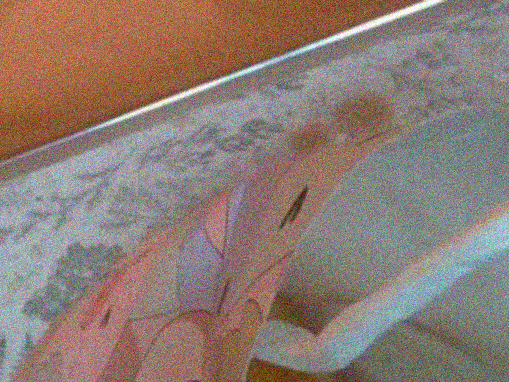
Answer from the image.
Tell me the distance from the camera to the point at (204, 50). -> roughly 51.9 cm
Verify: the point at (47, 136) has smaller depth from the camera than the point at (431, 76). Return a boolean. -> false
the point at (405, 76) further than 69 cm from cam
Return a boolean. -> false
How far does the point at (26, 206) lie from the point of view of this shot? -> roughly 47.8 cm
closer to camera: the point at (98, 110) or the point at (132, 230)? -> the point at (132, 230)
